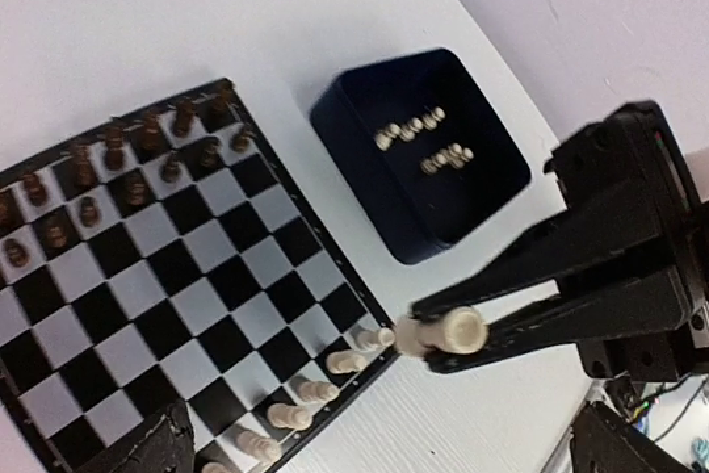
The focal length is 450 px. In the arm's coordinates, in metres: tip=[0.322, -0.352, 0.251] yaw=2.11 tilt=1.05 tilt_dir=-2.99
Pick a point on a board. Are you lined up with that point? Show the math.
Board: at (210, 293)
Spot straight below the gripper: (201, 419)
Error right in the image: about -0.004 m
Error up in the image: about 0.089 m
Image right, in the arm's axes = (cos(yaw), sin(yaw)) = (cos(2.11), sin(2.11)) = (-0.513, 0.858)
Image up, in the arm's axes = (-sin(yaw), cos(yaw)) = (-0.858, -0.513)
Move = error right * image right + error up * image up = -0.004 * (-0.513, 0.858) + 0.089 * (-0.858, -0.513) = (-0.074, -0.049) m
New position = tip + move = (0.322, -0.352) + (-0.074, -0.049) = (0.248, -0.401) m
Distance to move = sqrt((-0.074)^2 + (-0.049)^2) = 0.089 m
Lined up (within 0.02 m)? 0.089 >= 0.02, so no
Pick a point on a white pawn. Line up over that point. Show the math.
White pawn: at (284, 417)
Spot straight below the gripper: (201, 419)
Error right in the image: about 0.045 m
Error up in the image: about 0.008 m
Image right, in the arm's axes = (cos(yaw), sin(yaw)) = (cos(2.11), sin(2.11)) = (-0.513, 0.858)
Image up, in the arm's axes = (-sin(yaw), cos(yaw)) = (-0.858, -0.513)
Move = error right * image right + error up * image up = 0.045 * (-0.513, 0.858) + 0.008 * (-0.858, -0.513) = (-0.030, 0.035) m
New position = tip + move = (0.322, -0.352) + (-0.030, 0.035) = (0.292, -0.317) m
Distance to move = sqrt((-0.030)^2 + 0.035^2) = 0.046 m
Lined up to begin with (within 0.02 m)? 0.046 >= 0.02, so no
